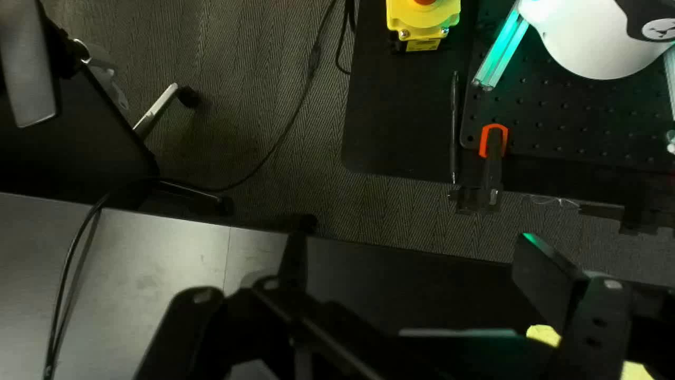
The actual distance between pixel column 438, row 137 and pixel column 359, row 293 is close to 10.0 in.
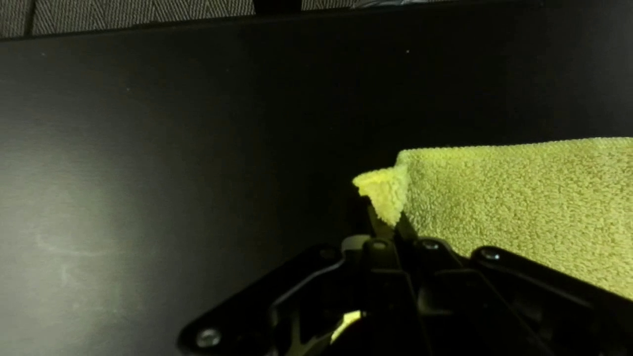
The actual distance between pixel column 354, row 183 and pixel column 581, row 57 is close to 5.1 in.
